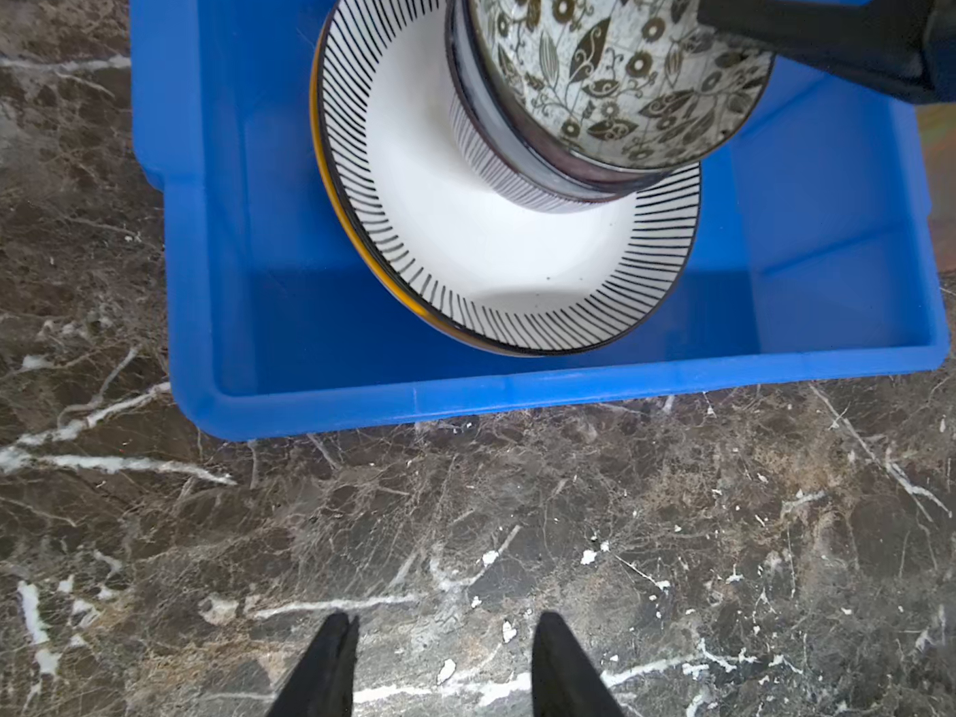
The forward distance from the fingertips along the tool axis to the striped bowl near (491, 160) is 5 inches.
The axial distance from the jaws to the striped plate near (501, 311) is 6 inches.
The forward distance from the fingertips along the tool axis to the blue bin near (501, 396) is 3 inches.
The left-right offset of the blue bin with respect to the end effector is 1 inch right.
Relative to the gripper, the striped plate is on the right.
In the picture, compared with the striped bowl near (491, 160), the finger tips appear lower.
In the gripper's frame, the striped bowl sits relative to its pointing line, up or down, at 3 inches up.
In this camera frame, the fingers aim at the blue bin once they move up.
